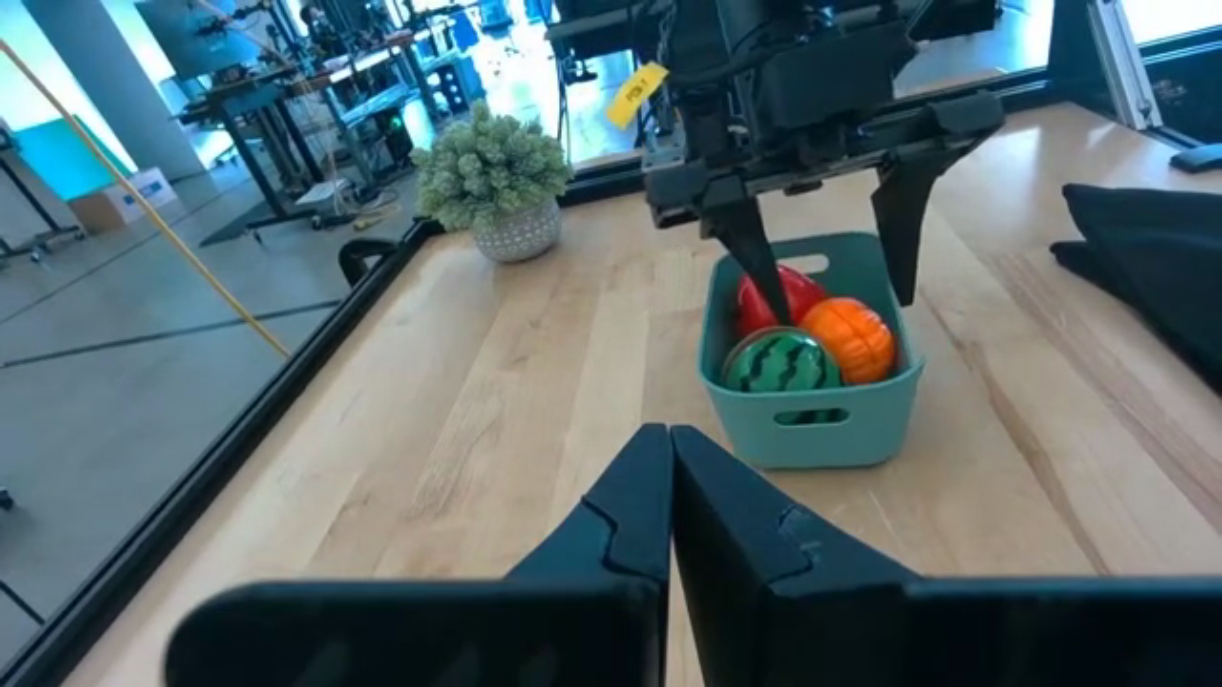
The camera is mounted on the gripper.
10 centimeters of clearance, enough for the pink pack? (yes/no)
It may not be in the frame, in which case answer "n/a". n/a
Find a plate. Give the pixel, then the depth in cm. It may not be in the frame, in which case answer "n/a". n/a
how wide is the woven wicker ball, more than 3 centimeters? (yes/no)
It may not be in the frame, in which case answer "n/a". n/a
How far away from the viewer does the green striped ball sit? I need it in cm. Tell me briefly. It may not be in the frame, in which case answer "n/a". The distance from the camera to the green striped ball is 29.7 centimeters.
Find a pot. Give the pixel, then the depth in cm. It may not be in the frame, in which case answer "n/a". (518, 233), 59.4 centimeters
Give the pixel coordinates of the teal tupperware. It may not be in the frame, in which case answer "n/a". (812, 430)
